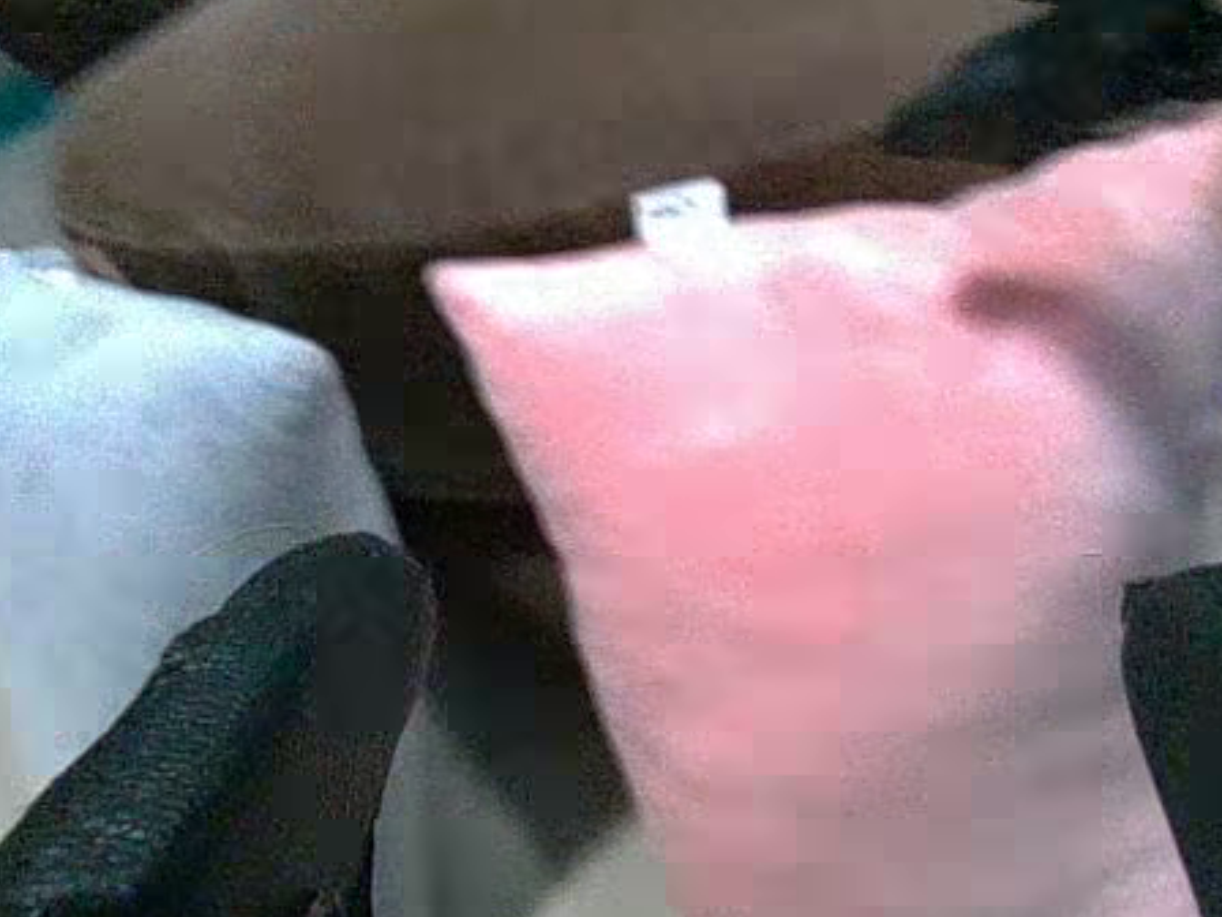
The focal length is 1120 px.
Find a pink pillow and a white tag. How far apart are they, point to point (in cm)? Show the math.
Pink pillow: pixel (857, 459), depth ≈ 34.7 cm
White tag: pixel (686, 211), depth ≈ 37.0 cm
Difference in the image plane ≈ 9.9 cm
Depth difference = 37.0 - 34.7 = 2.3 cm
Distance = sqrt(difference in the image plane^2 + depth difference^2) = sqrt(9.9^2 + 2.3^2) = 10.2 cm
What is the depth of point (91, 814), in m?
0.06
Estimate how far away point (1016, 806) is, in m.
0.40
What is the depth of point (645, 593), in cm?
37.5
